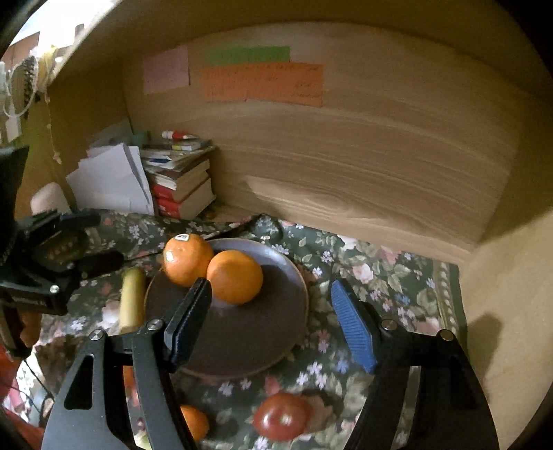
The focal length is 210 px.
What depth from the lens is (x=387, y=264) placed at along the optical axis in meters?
0.29

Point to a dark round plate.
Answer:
(249, 339)

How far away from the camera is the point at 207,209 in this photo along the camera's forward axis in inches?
16.07

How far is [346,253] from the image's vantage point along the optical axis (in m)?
0.32

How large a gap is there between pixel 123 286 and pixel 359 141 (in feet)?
1.22

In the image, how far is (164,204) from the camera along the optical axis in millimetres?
352

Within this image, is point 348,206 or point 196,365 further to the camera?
point 348,206

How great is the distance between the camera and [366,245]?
1.038 feet

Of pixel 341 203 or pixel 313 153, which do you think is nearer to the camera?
pixel 313 153

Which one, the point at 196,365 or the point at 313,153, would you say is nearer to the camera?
the point at 196,365

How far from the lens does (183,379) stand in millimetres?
166

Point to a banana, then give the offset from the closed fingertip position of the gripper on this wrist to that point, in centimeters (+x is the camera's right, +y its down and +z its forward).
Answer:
[131,298], offset (-16.7, 4.5, 7.7)

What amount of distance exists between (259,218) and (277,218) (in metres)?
0.03

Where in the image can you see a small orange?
[195, 422]

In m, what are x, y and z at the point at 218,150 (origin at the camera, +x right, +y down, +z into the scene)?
(-0.096, -0.146, 0.365)

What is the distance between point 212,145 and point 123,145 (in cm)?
16.6

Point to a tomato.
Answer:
(282, 415)

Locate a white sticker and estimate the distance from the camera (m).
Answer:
[182,237], 0.244 m

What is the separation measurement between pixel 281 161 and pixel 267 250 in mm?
144

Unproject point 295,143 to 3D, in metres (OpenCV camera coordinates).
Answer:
(0.037, -0.129, 0.300)

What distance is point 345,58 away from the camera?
0.635ft

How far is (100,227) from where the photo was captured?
0.32 m
